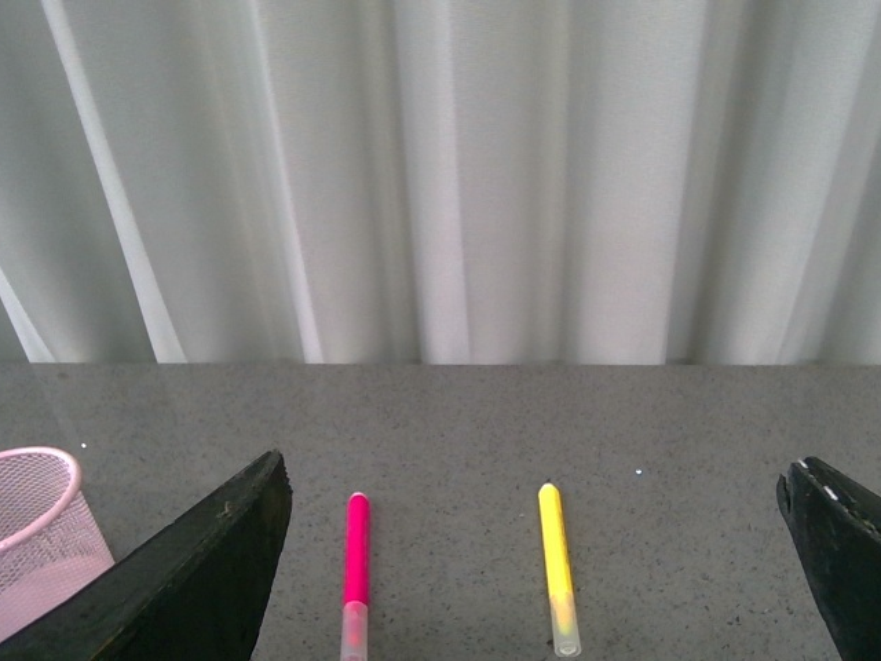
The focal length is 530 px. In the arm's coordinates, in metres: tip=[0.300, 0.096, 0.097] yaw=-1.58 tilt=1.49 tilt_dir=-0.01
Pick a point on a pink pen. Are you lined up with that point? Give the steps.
Pink pen: at (354, 632)
Where the gripper would land, going straight down: below the image
Offset right in the image ≈ -0.091 m
Offset up in the image ≈ 0.088 m
Image right, in the arm's axes = (cos(yaw), sin(yaw)) = (cos(-1.58), sin(-1.58)) = (-0.009, -1.000)
Image up, in the arm's axes = (-sin(yaw), cos(yaw)) = (1.000, -0.009)
Move = offset right * image right + offset up * image up = -0.091 * (-0.009, -1.000) + 0.088 * (1.000, -0.009) = (0.089, 0.090) m
Target = tip + move = (0.300, 0.096) + (0.089, 0.090) = (0.389, 0.186) m
Distance to move = sqrt(0.089^2 + 0.090^2) = 0.127 m
Lined up (within 0.02 m)? 0.127 >= 0.02, so no
